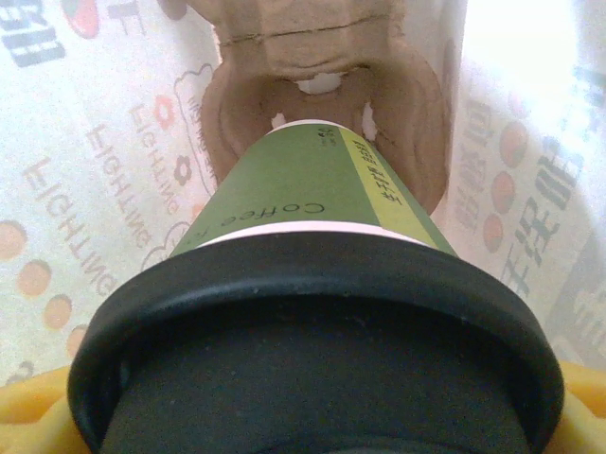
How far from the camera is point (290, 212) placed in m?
0.068

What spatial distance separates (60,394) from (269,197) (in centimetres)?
5.4

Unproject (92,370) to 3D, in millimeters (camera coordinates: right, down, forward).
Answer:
(-34, 22, 59)

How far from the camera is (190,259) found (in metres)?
0.056

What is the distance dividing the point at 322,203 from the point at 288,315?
2.4 cm

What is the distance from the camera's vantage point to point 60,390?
0.230 ft

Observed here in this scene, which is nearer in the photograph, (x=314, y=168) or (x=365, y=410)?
(x=365, y=410)

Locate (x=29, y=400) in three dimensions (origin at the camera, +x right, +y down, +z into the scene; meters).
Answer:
(-0.050, 0.031, 0.068)

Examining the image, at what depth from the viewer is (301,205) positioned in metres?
0.070

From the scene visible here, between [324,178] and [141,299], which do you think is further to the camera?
[324,178]

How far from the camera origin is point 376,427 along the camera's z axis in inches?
1.82

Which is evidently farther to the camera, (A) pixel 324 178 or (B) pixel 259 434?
(A) pixel 324 178

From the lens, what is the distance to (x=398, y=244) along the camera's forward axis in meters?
0.057

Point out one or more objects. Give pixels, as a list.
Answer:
- brown pulp carrier (237,104)

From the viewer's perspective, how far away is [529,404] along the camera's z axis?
0.211 ft

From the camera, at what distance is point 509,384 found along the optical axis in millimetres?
67

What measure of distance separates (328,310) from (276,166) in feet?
0.165
